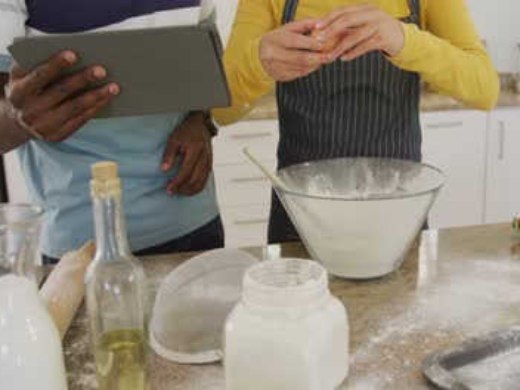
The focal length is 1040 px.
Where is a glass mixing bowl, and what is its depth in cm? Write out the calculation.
Position in the image: (359, 210)
Opposite edges: (290, 214), (430, 207)
Size in the image = sqrt((430 - 290)^2 + (214 - 207)^2) = 140 px
Real size: about 18.9 cm
Distance from the camera = focal length * real size / size in the image = 1040 * 18.9 / 140 = 140.4 cm
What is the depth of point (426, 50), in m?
1.51
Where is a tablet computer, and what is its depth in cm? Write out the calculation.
Position in the image: (142, 65)
Opposite edges: (9, 48), (225, 80)
Size in the image = sqrt((225 - 9)^2 + (80 - 48)^2) = 218 px
Real size: about 28.5 cm
Distance from the camera = focal length * real size / size in the image = 1040 * 28.5 / 218 = 136.0 cm
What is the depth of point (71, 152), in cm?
157.1
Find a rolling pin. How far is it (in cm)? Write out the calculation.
Position in the image: (67, 285)
Opposite edges: (59, 336), (89, 241)
Size in the image = sqrt((89 - 59)^2 + (336 - 241)^2) = 100 px
Real size: about 12.5 cm
Distance from the camera = focal length * real size / size in the image = 1040 * 12.5 / 100 = 130.0 cm
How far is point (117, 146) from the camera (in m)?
1.58
